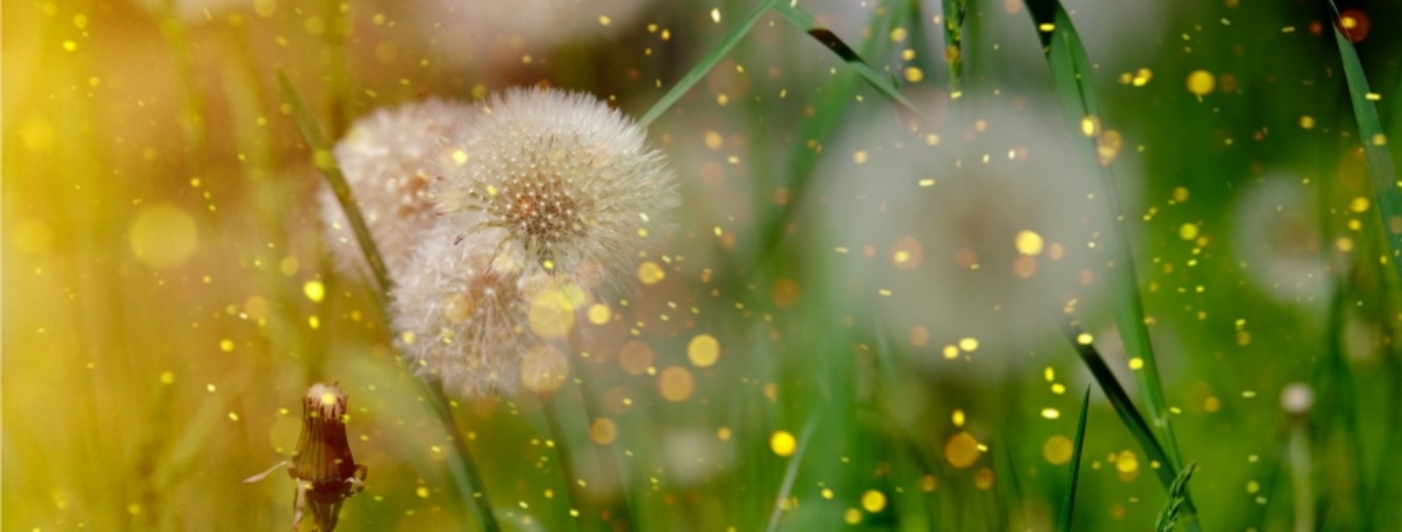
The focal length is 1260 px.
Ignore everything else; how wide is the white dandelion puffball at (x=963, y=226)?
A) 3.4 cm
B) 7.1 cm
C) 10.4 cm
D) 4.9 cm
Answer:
D) 4.9 cm
